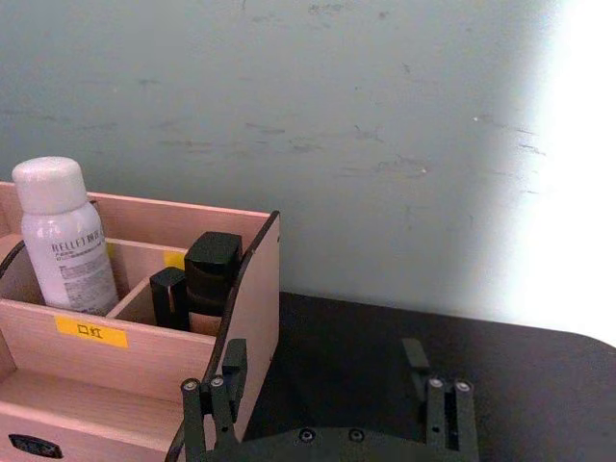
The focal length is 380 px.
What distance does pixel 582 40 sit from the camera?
0.296 m

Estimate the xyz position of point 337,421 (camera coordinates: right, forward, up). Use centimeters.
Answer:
(2.4, 29.0, -14.6)

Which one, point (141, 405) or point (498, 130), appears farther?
point (498, 130)

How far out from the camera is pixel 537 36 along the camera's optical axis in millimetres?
300

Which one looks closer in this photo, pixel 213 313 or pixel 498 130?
pixel 213 313

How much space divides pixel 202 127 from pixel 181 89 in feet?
0.134

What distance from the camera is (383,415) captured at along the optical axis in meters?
0.296

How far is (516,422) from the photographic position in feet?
0.975

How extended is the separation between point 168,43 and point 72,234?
0.706ft

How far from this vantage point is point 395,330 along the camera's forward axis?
0.383m

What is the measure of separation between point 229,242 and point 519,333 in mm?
321

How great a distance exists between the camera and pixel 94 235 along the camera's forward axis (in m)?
0.244

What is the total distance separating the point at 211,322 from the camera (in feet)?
0.785

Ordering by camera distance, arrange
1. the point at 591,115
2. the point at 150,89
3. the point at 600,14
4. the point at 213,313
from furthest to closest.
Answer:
the point at 150,89 > the point at 591,115 > the point at 600,14 > the point at 213,313

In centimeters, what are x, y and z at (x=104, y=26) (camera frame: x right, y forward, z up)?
(-19.0, 35.5, 19.4)

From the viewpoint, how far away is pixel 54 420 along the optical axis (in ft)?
0.614

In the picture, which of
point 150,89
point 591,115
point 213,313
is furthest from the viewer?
point 150,89

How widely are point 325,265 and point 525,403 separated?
8.84 inches

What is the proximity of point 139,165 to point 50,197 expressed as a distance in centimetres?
20.4

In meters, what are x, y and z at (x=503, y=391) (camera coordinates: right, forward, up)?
(0.170, 0.322, -0.137)

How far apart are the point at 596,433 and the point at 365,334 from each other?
19.4 centimetres

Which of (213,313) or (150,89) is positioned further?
(150,89)

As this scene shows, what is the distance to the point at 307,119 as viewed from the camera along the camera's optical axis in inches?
14.23
